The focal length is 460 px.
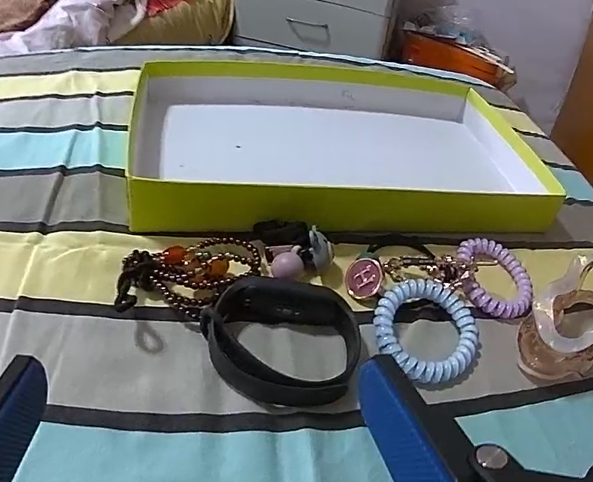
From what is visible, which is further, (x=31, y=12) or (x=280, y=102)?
(x=31, y=12)

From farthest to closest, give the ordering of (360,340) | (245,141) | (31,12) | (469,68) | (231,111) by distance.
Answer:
(469,68) → (31,12) → (231,111) → (245,141) → (360,340)

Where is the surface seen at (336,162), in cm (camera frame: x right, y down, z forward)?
(2.7, -5.2, 30.3)

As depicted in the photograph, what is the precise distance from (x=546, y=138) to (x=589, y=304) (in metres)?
0.23

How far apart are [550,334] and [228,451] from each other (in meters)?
0.15

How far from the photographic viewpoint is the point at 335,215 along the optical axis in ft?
0.80

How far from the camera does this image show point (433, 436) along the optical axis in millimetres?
85

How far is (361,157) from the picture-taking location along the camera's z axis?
1.028 ft

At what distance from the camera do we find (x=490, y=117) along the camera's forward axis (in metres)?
0.35

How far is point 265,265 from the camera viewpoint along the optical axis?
22.8cm

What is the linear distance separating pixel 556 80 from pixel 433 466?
1.62 m

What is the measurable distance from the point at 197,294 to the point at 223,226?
42 millimetres

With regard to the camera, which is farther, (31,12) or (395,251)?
(31,12)

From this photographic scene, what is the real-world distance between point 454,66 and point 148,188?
122.1cm

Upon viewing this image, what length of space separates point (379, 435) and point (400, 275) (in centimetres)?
14.1

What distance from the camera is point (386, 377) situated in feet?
0.35

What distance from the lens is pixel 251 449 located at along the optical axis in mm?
158

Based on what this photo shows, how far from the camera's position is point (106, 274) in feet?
0.66

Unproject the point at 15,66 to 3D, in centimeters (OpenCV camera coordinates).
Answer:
(-25.8, -16.8, 35.3)

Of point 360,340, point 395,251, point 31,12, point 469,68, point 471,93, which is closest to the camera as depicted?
point 360,340

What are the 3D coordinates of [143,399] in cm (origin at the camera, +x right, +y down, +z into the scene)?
(-5.7, 6.2, 16.3)

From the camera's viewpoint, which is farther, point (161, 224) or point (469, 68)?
point (469, 68)

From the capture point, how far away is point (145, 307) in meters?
0.19
